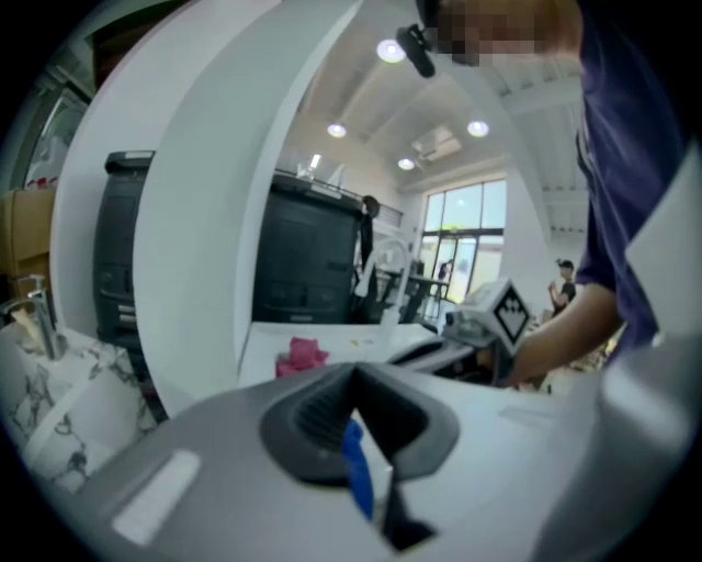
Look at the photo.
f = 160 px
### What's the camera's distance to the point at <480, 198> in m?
Somewhere near 4.29 meters.

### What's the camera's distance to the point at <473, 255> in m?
Somewhere near 4.54 meters.

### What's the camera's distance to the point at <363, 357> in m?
Somewhere near 0.48 meters.

